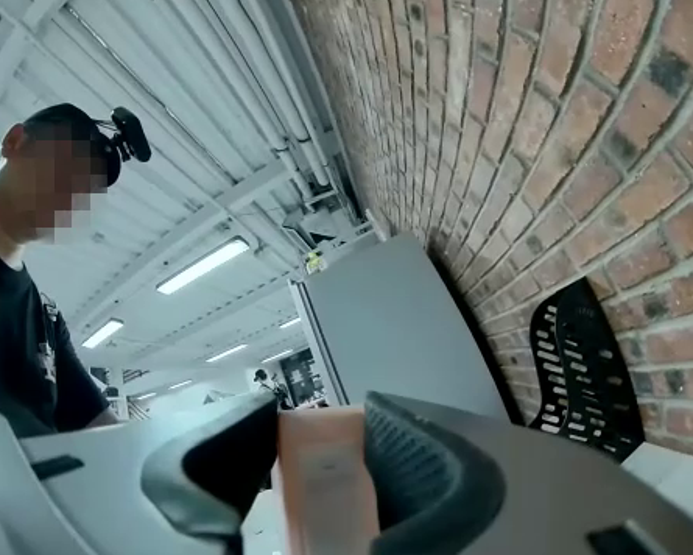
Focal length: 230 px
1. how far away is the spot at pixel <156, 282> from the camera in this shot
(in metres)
roughly 2.381 m
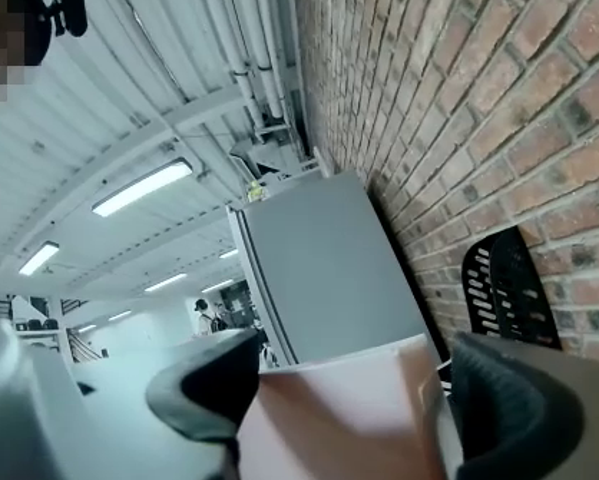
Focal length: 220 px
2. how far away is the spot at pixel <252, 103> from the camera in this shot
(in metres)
roughly 1.472 m
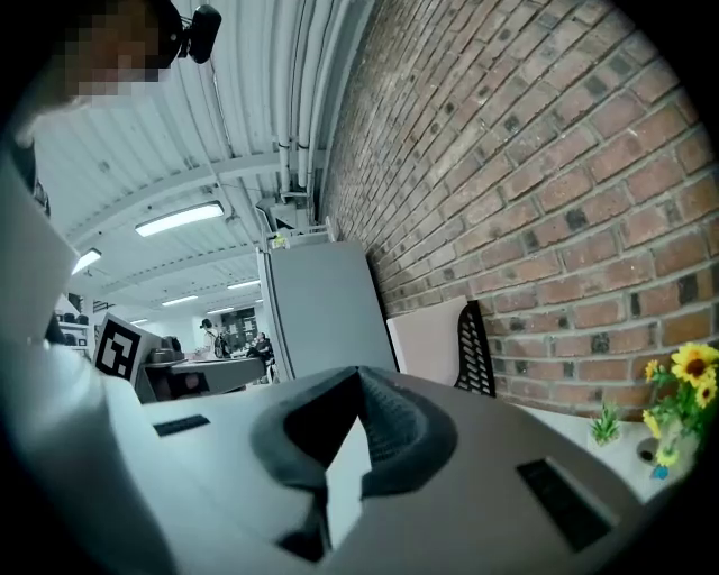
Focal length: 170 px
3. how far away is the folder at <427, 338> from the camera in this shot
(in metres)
roughly 0.381 m
